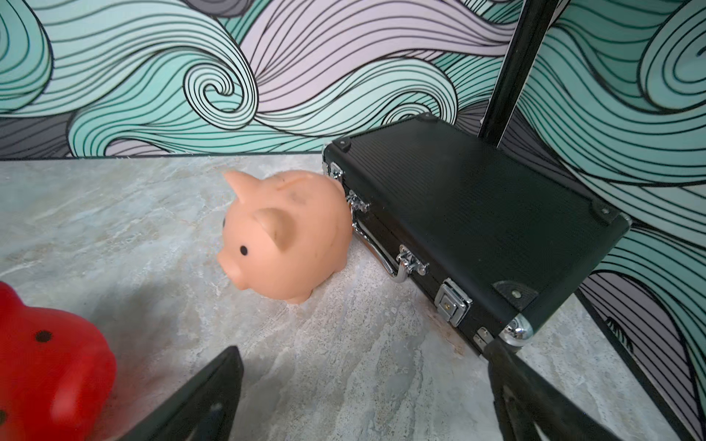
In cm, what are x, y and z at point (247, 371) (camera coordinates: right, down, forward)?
(-9.4, 12.1, 20.8)

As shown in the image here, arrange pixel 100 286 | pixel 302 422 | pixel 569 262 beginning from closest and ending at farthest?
pixel 302 422 → pixel 569 262 → pixel 100 286

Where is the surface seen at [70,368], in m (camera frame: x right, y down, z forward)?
(-0.166, 0.081, 0.143)

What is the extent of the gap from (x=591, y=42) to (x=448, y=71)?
0.182 metres

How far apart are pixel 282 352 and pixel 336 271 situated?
0.295 ft

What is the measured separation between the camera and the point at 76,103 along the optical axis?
1.284 feet

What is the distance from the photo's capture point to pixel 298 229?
0.198 metres

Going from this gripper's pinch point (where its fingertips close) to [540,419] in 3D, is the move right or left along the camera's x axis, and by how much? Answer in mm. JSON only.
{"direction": "right", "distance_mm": 50}

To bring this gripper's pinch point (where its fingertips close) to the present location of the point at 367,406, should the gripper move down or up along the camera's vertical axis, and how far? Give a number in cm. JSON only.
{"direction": "down", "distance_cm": 9.0}

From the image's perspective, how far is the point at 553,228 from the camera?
0.834 feet

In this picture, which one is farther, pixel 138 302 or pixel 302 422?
pixel 138 302

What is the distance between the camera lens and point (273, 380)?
0.672ft

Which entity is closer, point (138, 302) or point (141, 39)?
point (138, 302)

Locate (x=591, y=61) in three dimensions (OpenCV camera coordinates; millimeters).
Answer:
(277, -175, 296)

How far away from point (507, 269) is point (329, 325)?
167 mm

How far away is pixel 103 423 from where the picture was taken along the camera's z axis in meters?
0.180

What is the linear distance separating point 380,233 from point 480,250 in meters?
0.103

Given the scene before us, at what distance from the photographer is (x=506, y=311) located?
189mm

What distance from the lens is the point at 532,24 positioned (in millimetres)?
355

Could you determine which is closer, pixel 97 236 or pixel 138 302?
pixel 138 302

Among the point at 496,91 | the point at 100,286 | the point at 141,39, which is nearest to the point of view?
the point at 100,286

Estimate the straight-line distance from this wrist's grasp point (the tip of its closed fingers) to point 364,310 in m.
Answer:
0.160

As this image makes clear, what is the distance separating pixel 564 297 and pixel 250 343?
27.3 centimetres

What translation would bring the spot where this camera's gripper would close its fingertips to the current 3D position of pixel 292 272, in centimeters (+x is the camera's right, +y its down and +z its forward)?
(-5.6, -0.9, 10.9)

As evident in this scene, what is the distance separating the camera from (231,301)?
0.816 feet

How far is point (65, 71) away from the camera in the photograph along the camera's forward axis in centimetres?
36.7

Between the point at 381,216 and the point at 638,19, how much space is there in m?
0.317
